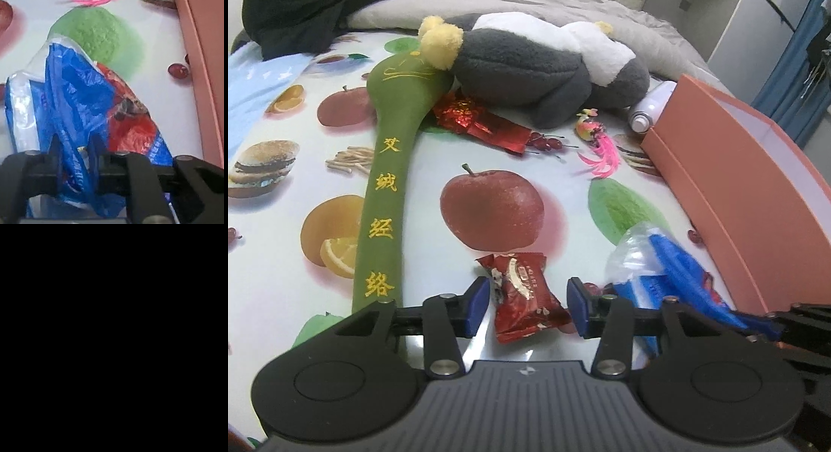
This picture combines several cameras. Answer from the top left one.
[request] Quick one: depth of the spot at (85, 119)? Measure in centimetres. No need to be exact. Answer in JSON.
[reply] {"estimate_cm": 15}
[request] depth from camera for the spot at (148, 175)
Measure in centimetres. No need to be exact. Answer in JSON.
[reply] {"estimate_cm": 9}
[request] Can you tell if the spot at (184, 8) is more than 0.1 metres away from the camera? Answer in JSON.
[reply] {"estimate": true}
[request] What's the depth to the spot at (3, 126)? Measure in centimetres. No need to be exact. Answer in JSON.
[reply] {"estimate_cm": 21}
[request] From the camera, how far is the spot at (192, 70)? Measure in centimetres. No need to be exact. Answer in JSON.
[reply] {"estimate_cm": 24}
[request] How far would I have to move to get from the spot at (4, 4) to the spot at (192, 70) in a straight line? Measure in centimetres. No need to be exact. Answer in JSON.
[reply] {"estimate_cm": 21}
